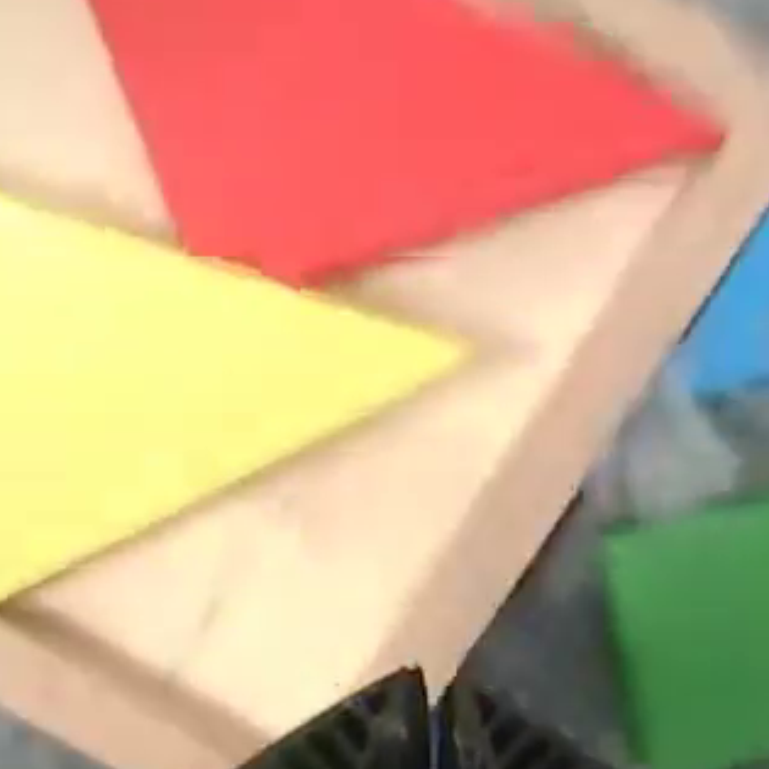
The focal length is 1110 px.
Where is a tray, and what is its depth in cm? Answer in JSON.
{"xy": [623, 396], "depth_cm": 14.5}
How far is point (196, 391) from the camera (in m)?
0.139
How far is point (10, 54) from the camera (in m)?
0.135
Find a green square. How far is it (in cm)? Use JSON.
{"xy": [743, 628], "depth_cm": 15.2}
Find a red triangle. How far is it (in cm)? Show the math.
Pixel: (350, 103)
Opposite edges: (135, 114), (704, 114)
Size in pixels = 704 - 135 = 569 px
Real size ~ 7.1 cm
Depth = focal length * real size / size in pixels = 1110 * 7.1 / 569 = 13.9 cm
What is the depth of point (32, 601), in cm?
14.6
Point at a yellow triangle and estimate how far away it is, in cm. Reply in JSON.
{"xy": [32, 360], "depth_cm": 13.6}
